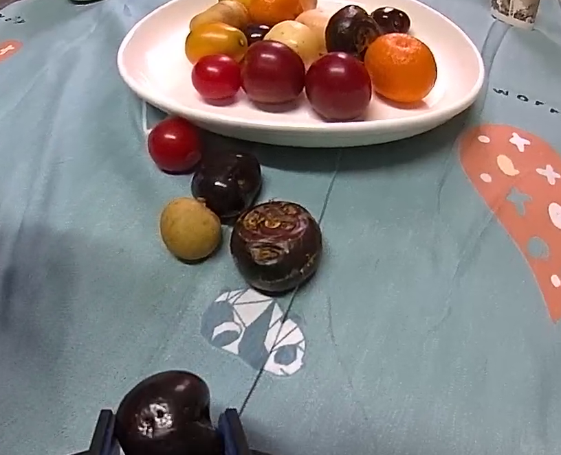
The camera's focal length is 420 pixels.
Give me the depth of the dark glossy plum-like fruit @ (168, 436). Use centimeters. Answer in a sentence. The camera's distance to the dark glossy plum-like fruit @ (168, 436) comes out to 9.2 cm.
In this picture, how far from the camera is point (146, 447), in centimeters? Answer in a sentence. Point (146, 447) lies at roughly 9.1 cm from the camera.
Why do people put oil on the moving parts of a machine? Oil reduces friction between the parts, so they run more smoothly and wear out more slowly.
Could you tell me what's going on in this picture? A gripper at the bottom edge is at a dark, glossy fruit on a patterned tablecloth, with a few more small fruits lying in front of a white plate full of mixed fruit.
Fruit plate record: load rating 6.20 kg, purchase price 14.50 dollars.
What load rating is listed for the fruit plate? The plate's listed load rating is 6.20 kg.
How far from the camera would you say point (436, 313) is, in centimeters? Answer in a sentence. Seen from the camera, point (436, 313) lies at a depth of 17.7 cm.
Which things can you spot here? I can see a white plate of assorted fruit, several loose fruits, a patterned tablecloth and the tips of a gripper.
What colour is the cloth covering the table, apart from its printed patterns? It's a muted blue-green.
